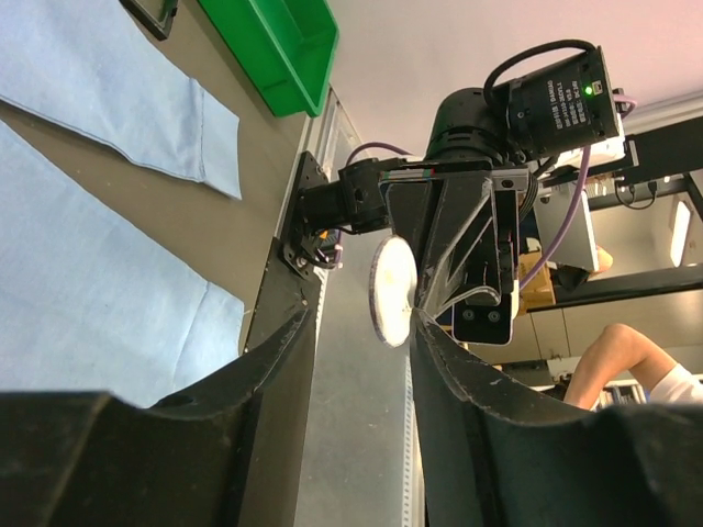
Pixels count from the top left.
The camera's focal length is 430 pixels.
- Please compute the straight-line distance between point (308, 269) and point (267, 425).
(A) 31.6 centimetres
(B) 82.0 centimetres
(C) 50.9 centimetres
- C
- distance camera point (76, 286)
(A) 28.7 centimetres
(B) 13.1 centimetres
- A
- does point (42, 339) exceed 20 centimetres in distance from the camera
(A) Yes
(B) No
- A
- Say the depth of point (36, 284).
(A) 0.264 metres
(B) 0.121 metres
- A
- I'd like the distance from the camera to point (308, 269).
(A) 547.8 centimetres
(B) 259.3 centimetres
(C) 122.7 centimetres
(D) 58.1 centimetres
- D
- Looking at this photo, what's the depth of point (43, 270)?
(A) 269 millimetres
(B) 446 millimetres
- A
